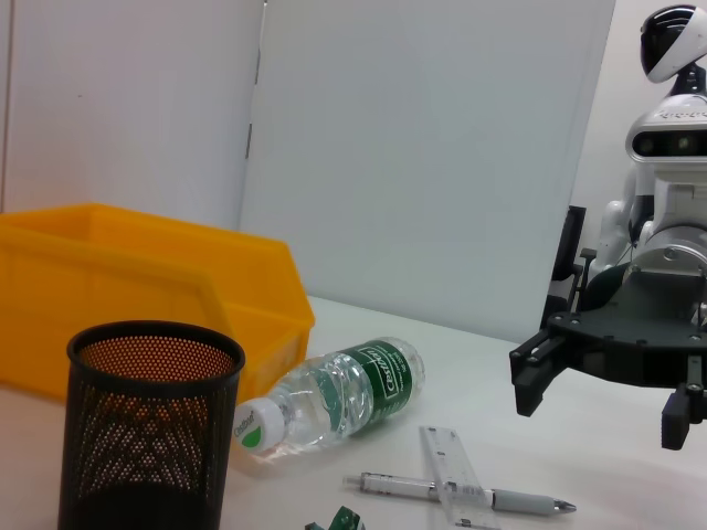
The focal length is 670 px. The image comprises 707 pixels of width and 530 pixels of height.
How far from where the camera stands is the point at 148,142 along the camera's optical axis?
0.651 meters

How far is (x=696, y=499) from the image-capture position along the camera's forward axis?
479 millimetres

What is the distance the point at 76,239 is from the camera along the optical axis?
1.837ft

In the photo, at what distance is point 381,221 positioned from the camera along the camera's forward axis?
823 mm

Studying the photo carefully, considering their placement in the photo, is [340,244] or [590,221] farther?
[590,221]

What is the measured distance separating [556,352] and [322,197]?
1.606 ft

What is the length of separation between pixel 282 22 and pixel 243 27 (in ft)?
0.183

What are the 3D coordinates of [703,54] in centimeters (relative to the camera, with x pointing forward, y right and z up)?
(183.4, 96.5, 57.7)

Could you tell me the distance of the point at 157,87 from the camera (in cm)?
64.5

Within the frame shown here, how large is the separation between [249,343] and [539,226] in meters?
0.385

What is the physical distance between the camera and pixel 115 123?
0.595m

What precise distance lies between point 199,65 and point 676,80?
5.505ft

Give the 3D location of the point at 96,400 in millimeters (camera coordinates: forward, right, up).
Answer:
(286, -105, -56)

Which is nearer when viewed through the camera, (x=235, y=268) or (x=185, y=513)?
(x=185, y=513)

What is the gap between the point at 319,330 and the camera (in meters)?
0.722

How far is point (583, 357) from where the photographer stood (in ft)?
1.291
